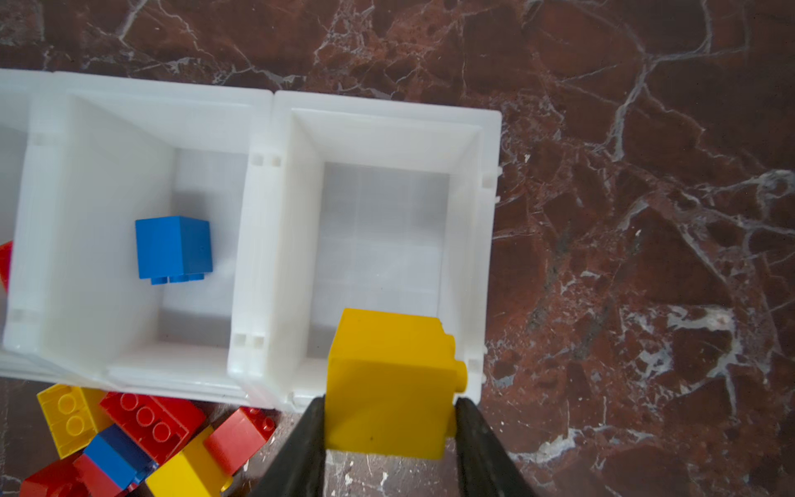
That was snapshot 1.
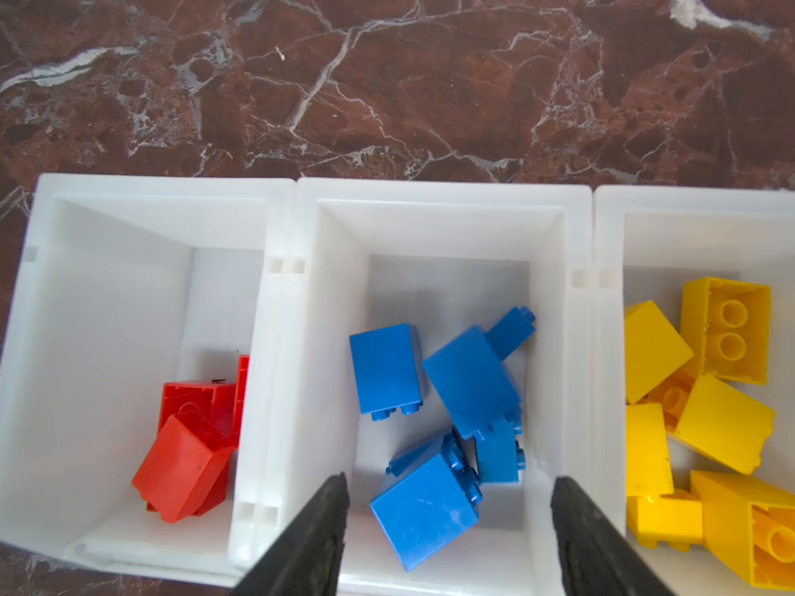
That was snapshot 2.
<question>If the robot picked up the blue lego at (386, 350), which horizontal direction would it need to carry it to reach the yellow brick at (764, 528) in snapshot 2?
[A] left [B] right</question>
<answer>[B] right</answer>
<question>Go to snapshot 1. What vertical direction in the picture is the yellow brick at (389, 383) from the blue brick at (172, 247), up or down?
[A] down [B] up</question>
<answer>[A] down</answer>
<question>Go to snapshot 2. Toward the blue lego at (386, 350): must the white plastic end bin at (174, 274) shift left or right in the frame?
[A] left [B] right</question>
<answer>[B] right</answer>
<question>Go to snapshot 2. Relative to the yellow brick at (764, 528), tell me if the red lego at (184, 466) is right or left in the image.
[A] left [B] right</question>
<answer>[A] left</answer>
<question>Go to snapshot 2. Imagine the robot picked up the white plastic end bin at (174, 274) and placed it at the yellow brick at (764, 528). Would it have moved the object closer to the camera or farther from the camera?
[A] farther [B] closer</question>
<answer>[B] closer</answer>
